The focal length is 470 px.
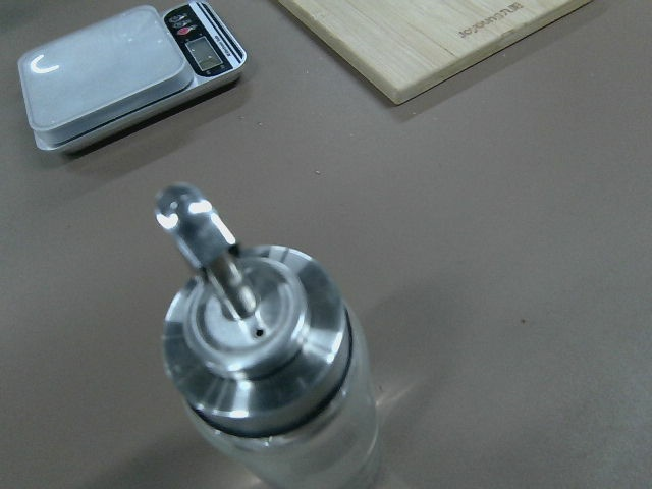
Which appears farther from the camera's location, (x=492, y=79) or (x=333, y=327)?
(x=492, y=79)

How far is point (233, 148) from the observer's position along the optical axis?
1.331ft

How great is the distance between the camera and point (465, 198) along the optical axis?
0.34m

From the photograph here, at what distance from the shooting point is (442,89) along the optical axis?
0.41 m

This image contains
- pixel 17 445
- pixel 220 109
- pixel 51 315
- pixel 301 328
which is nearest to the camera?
pixel 301 328

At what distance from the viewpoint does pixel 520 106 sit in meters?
0.38

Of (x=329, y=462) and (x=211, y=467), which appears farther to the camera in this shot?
(x=211, y=467)

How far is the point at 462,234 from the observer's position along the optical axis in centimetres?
32.5

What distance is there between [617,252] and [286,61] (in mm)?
332

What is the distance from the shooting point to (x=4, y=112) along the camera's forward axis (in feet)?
1.59

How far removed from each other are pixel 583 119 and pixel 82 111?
1.348 ft

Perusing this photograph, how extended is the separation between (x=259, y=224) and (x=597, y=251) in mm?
232

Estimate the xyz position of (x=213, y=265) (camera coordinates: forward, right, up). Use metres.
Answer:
(0.096, -0.023, -0.005)

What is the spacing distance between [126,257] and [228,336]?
27.0 cm

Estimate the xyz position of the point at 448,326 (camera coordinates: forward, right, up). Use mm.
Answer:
(290, 75, -51)

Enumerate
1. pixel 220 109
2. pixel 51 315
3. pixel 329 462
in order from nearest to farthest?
pixel 329 462 → pixel 51 315 → pixel 220 109

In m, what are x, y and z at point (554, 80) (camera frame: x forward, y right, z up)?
(0.394, 0.190, 0.136)

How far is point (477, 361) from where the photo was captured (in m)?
0.28

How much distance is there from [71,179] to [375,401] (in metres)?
0.32

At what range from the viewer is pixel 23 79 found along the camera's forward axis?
442 millimetres

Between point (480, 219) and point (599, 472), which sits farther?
point (480, 219)

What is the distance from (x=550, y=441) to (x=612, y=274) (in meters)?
0.11

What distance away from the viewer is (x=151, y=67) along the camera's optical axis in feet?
1.39
